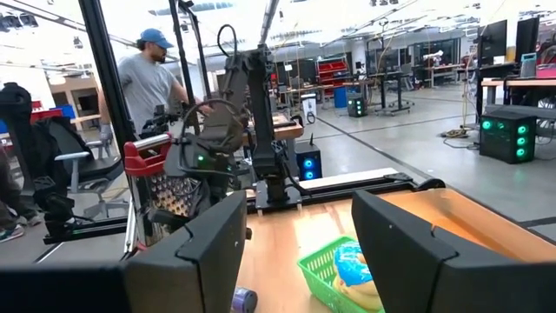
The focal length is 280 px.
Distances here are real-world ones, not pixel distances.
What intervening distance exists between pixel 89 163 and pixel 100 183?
30.6cm

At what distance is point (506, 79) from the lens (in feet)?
9.463

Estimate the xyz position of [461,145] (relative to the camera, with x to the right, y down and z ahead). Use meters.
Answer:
(2.346, -0.108, 3.547)

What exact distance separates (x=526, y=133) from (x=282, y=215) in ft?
10.563

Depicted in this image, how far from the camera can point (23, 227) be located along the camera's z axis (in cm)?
264.7

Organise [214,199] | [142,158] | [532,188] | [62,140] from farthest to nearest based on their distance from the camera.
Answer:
[62,140] > [532,188] > [142,158] > [214,199]

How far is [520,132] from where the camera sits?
2.762 meters

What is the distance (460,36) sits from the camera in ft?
17.767

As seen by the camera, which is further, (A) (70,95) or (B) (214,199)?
(A) (70,95)

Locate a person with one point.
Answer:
(156, 74)

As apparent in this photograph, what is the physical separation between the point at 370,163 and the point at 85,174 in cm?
298.5

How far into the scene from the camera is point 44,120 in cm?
257.0

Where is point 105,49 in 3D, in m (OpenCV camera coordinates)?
(-0.397, -0.244, 0.649)

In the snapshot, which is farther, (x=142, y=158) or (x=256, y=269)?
(x=142, y=158)

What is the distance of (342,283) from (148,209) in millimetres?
446

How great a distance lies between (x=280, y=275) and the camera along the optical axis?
1.647ft

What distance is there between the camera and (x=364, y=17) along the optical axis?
5.417 meters

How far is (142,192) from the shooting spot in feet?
2.004
